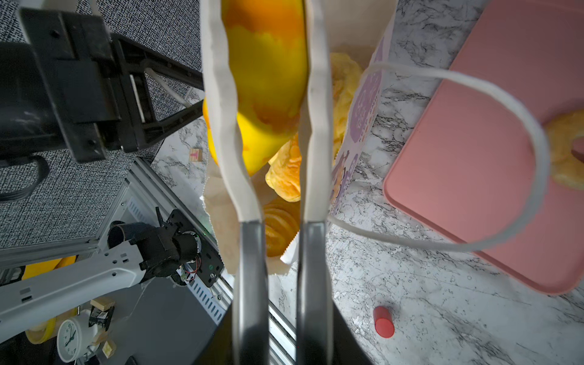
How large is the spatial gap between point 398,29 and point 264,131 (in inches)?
18.06

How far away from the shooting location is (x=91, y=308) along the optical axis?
1.960 ft

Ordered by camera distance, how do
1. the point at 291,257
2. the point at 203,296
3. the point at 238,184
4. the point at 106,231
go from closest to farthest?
the point at 238,184 < the point at 291,257 < the point at 203,296 < the point at 106,231

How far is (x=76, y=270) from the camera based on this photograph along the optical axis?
30.6 centimetres

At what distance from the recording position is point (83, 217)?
0.589m

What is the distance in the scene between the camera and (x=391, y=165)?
1.232ft

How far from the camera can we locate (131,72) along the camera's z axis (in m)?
0.136

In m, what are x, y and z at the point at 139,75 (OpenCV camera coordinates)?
(-0.099, -0.064, 0.140)

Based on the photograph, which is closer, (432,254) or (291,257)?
(291,257)

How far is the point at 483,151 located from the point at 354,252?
261 millimetres

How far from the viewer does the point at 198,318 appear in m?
0.485

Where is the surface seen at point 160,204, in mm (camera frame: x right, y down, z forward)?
(-338, 76, 563)

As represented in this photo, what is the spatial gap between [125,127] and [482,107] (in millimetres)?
481

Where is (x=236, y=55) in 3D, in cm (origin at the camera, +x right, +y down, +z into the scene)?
(-1.6, -3.7, 6.8)

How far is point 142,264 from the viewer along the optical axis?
35.7 centimetres

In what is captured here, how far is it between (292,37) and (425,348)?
469 mm

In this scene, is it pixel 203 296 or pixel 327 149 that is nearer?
pixel 327 149

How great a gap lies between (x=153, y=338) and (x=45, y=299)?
0.350 meters

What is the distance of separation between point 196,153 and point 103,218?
0.397 m

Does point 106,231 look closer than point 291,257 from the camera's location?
No

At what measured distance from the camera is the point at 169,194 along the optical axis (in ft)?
1.821

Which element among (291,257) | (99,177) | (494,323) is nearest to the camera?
(291,257)

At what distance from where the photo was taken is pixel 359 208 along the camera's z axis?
38.9 centimetres
